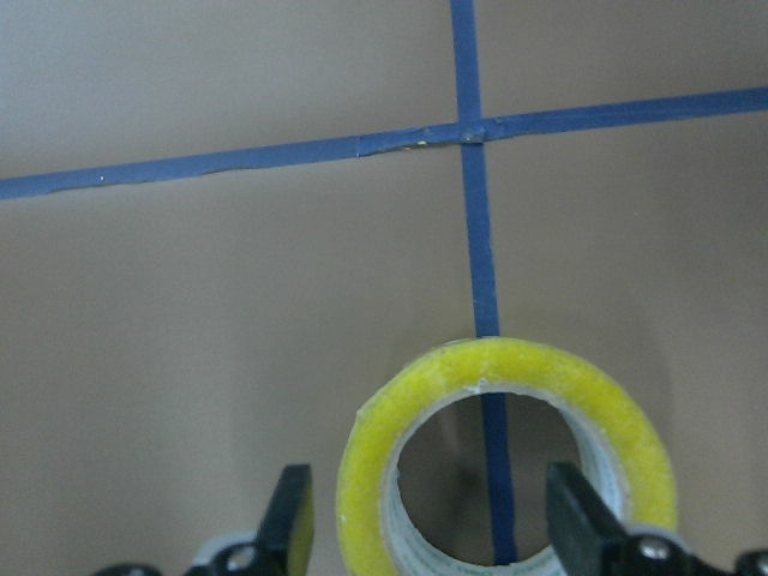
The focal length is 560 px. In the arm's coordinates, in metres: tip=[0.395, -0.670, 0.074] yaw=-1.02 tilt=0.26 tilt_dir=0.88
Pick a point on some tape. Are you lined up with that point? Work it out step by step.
Tape: pixel (625, 462)
Where the gripper would land: (432, 451)
Error right in the image: about 0.064 m
Error up in the image: about 0.003 m
Image right, in the arm's axes = (cos(yaw), sin(yaw)) = (cos(-1.02), sin(-1.02)) = (0.523, -0.852)
Image up, in the arm's axes = (-sin(yaw), cos(yaw)) = (0.852, 0.523)
Move = error right * image right + error up * image up = 0.064 * (0.523, -0.852) + 0.003 * (0.852, 0.523) = (0.036, -0.053) m
Target = tip + move = (0.395, -0.670) + (0.036, -0.053) = (0.431, -0.723) m
Distance to move = sqrt(0.036^2 + (-0.053)^2) = 0.064 m
Lined up (within 0.02 m)? 0.064 >= 0.02, so no
